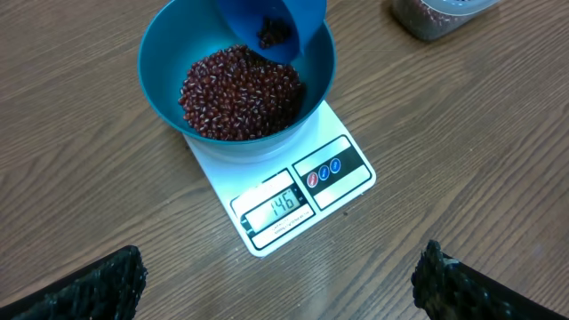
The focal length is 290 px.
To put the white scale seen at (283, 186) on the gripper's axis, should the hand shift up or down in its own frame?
down
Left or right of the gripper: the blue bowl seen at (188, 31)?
left
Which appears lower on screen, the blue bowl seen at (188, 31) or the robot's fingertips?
the robot's fingertips
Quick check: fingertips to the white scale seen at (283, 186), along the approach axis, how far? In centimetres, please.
18.2
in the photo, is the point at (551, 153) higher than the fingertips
yes
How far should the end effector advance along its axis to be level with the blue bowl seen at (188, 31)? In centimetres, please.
24.2
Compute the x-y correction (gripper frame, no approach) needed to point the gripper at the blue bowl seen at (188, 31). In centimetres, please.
9.6 left, then 6.2 up
